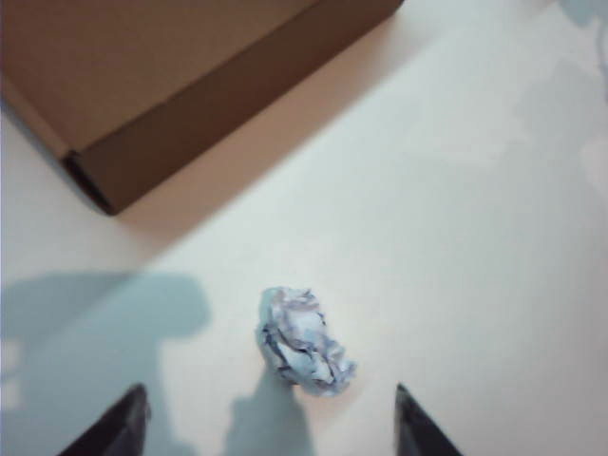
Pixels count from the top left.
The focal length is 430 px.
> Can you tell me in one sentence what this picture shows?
A small crumpled pale wad lies on a light surface near a brown box, with blurry dark gripper tips at the bottom edge.
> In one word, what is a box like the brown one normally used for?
Storage
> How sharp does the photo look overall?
It is rather soft and low in detail, with the dark shapes at the bottom edge especially blurry.
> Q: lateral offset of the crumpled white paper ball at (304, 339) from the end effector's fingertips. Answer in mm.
5 right
